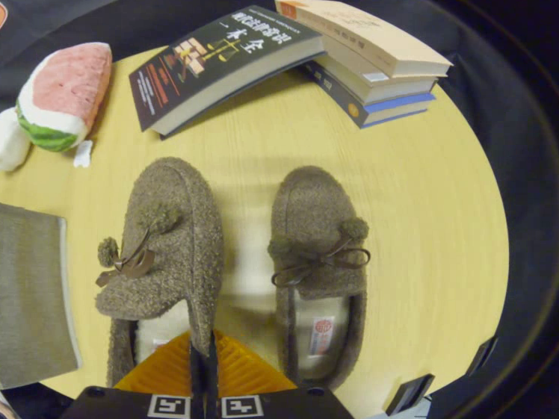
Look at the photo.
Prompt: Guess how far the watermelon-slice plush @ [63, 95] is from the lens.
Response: I'd estimate 20.3cm.

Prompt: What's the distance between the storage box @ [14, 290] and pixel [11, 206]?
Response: Around 11.8cm, point to point.

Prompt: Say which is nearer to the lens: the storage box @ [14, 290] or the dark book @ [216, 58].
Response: Pretty sure it's the storage box.

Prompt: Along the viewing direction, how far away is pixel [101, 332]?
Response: Somewhere near 20.5cm.

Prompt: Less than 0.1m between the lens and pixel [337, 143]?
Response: no

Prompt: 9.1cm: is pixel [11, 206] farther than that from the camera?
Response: yes

